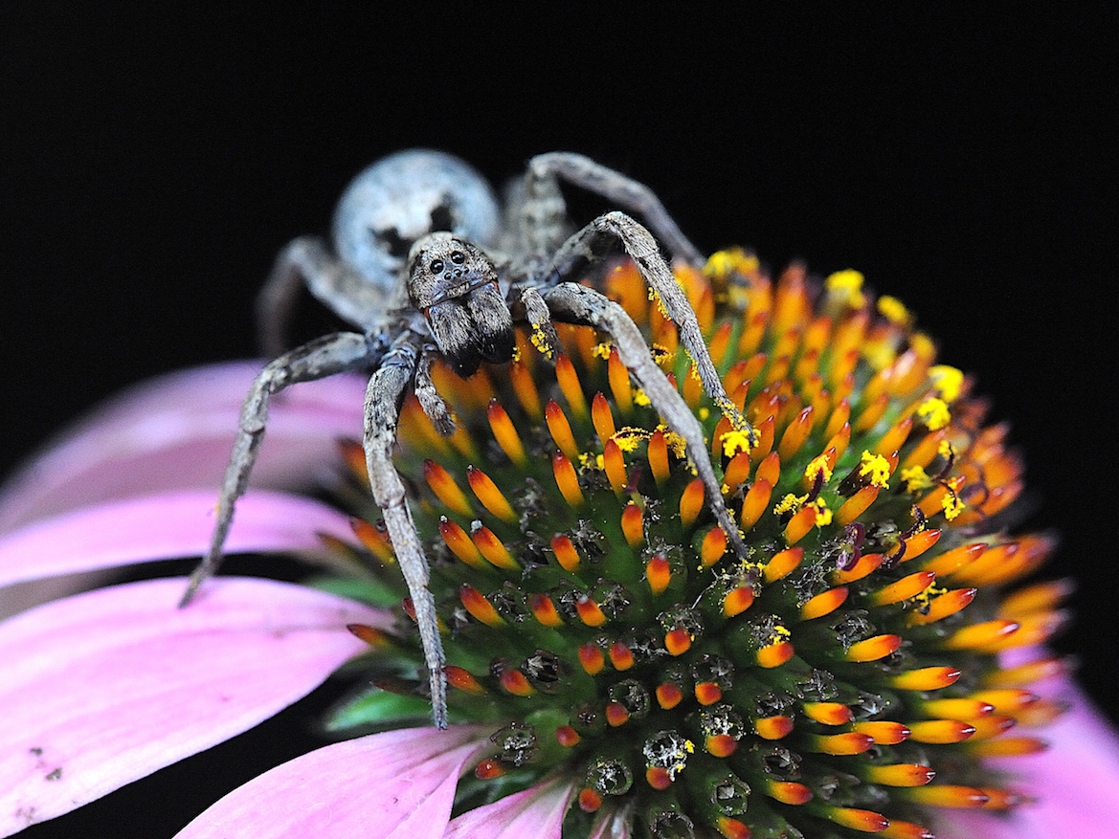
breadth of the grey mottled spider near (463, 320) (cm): 2.8
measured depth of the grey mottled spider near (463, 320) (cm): 7.7
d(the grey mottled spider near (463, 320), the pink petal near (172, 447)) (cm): 3.0
